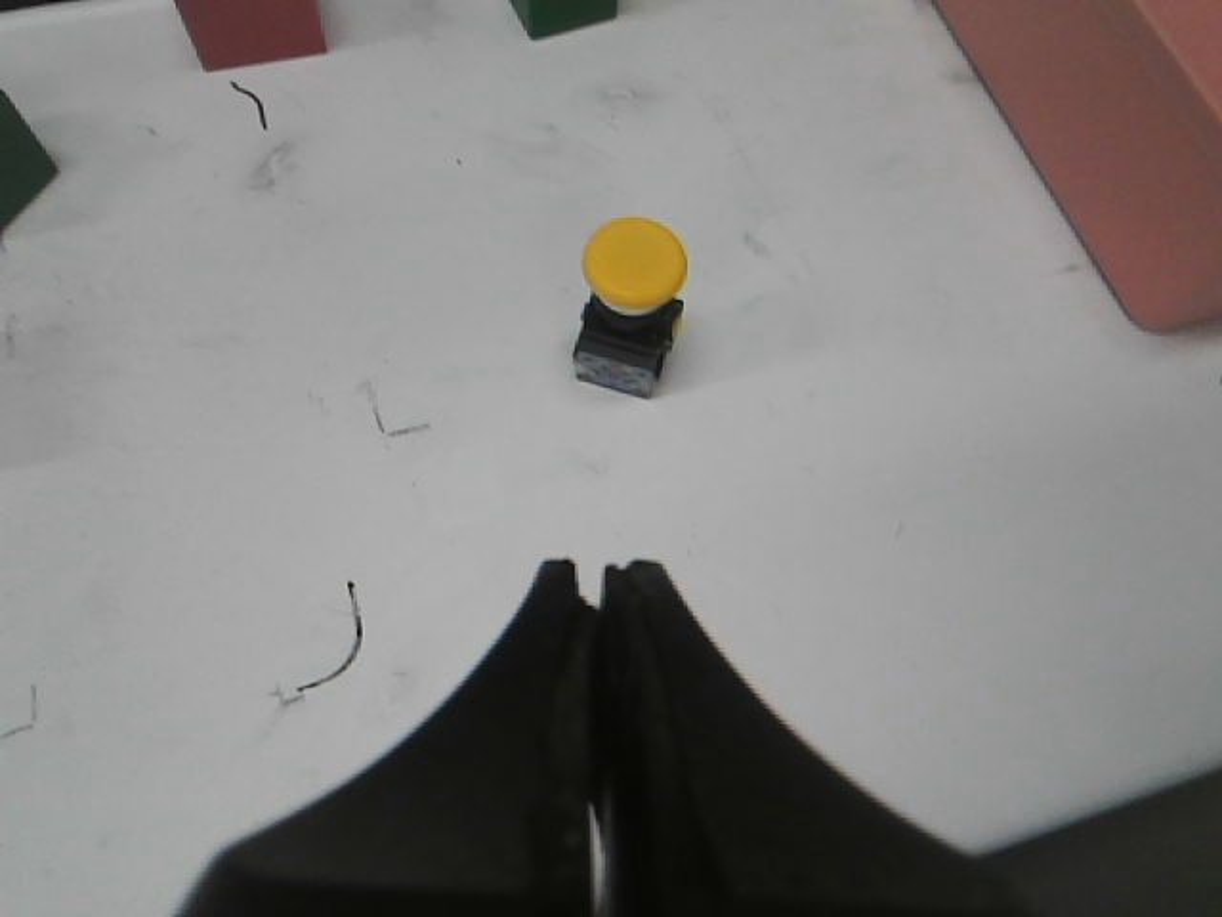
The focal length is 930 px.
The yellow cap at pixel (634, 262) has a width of 1.4 inches.
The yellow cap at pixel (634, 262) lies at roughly 13.2 inches from the camera.
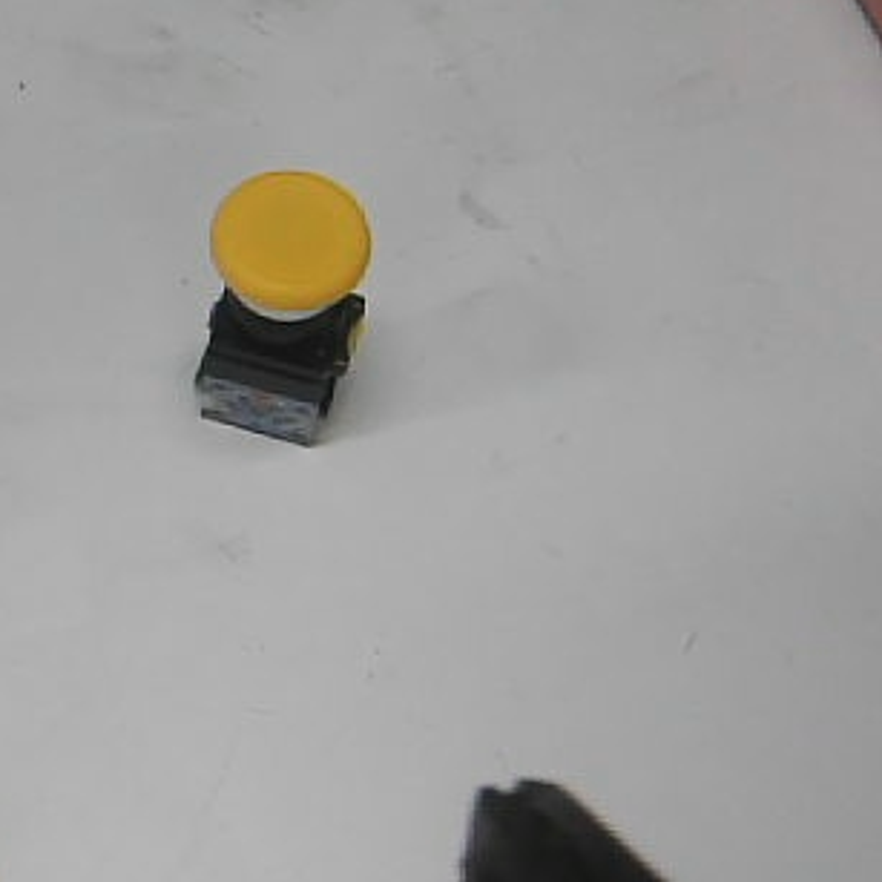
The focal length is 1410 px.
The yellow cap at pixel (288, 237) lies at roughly 12.9 inches from the camera.
